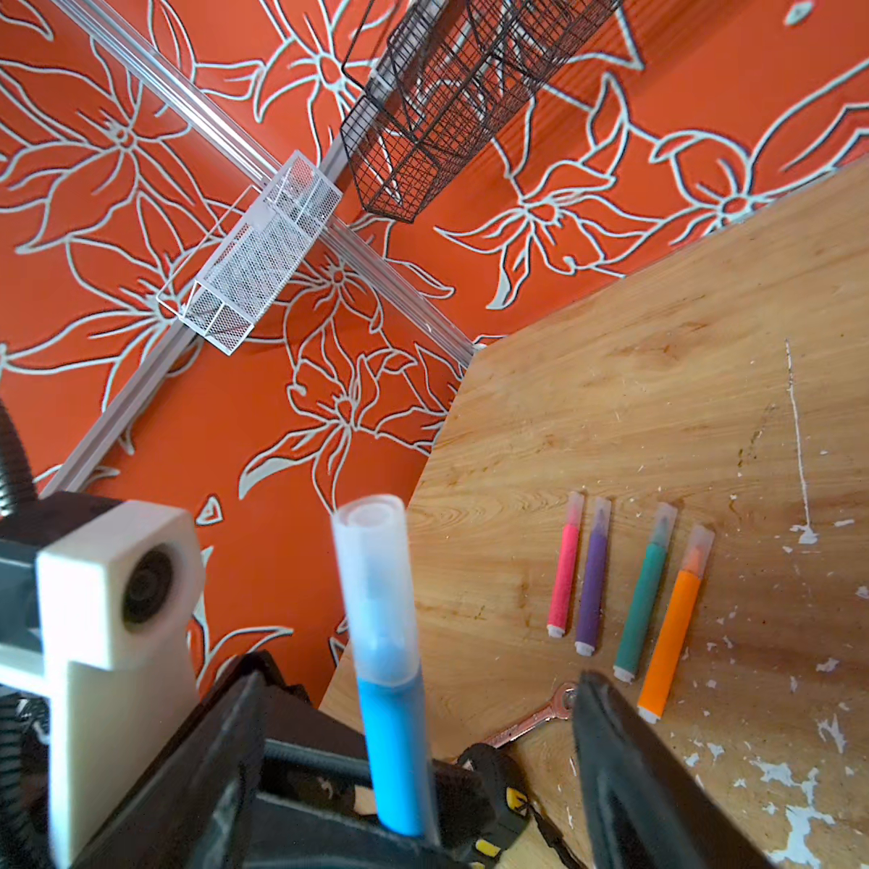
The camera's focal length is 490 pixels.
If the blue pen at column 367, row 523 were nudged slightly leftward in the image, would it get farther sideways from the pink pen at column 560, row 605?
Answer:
yes
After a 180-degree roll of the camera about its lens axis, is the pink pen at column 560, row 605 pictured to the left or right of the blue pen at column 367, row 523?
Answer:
left
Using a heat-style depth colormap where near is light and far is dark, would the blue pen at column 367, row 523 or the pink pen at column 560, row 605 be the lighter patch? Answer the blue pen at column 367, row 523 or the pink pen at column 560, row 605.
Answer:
the blue pen
